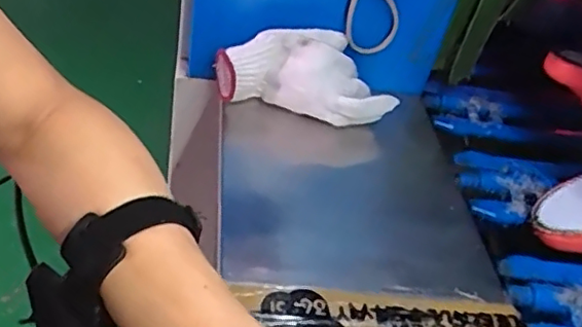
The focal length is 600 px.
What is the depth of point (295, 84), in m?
0.624
